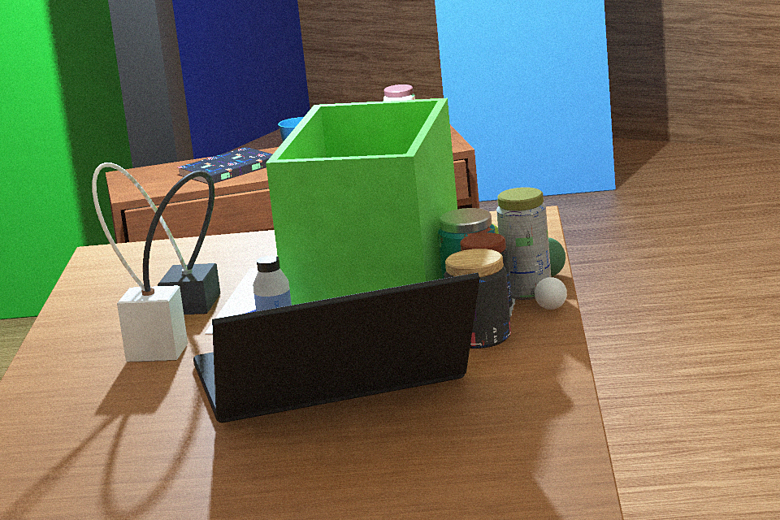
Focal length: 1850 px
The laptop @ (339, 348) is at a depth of 2.16 metres.
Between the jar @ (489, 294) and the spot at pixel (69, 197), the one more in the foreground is the jar @ (489, 294).
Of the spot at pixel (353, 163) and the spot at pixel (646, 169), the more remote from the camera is the spot at pixel (646, 169).
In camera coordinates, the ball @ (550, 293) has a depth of 2.44 metres.
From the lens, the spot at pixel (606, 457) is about 2.02 metres away.
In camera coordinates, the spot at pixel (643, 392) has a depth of 4.06 metres.
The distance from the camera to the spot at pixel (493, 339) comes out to 2.35 metres.
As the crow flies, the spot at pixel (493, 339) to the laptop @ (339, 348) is 0.28 metres.
